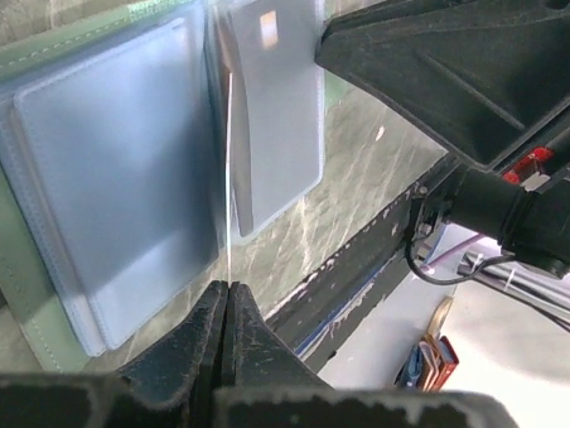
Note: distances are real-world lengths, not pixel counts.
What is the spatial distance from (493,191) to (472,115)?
1.003 feet

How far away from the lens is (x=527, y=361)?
108.4 cm

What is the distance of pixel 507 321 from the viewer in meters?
1.088

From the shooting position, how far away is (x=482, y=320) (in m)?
1.116

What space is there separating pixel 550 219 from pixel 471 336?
2.536 feet

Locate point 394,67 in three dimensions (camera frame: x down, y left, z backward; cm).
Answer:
(-5.4, -4.0, -18.8)

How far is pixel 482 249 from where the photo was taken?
0.819 meters

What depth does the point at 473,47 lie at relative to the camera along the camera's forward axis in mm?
176

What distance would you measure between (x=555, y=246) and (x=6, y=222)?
43.2 centimetres

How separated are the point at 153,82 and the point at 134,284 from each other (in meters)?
0.064

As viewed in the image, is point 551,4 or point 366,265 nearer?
point 551,4

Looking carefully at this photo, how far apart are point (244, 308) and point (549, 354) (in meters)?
1.127

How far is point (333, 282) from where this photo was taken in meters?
0.346

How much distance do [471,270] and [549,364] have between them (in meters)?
0.413

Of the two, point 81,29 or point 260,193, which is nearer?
point 81,29

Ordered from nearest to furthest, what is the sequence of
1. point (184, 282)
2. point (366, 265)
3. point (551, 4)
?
1. point (551, 4)
2. point (184, 282)
3. point (366, 265)

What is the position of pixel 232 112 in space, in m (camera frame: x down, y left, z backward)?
(-0.033, 0.018, -0.164)

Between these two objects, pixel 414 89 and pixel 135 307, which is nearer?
pixel 135 307

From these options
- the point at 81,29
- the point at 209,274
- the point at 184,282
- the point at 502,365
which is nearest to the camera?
the point at 81,29

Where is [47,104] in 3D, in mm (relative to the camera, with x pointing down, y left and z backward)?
(-25, 54, -108)

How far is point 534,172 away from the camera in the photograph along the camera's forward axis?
19.3cm

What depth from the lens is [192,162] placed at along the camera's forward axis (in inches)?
6.26

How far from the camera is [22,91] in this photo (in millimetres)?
103
